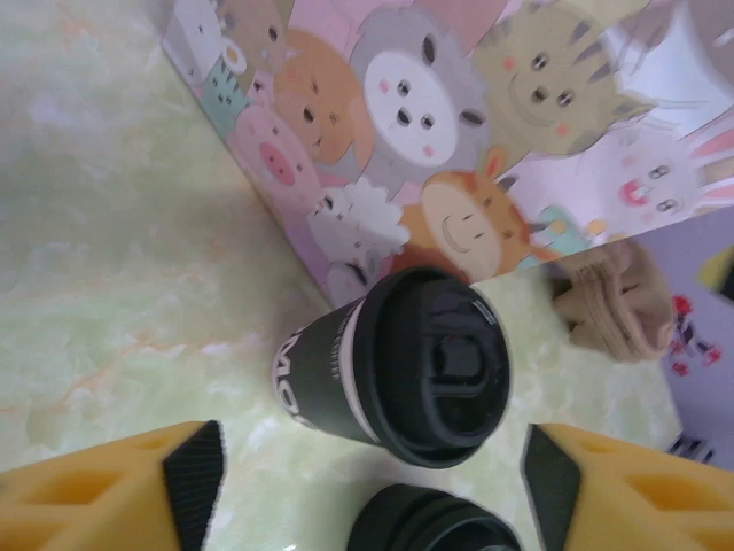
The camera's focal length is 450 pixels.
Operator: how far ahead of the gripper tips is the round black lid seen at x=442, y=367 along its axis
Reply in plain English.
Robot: 7.1 cm forward.
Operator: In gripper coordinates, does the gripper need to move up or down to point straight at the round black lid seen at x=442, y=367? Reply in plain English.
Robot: It's down.
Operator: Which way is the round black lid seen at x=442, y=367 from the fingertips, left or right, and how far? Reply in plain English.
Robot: It comes to 2.8 cm right.
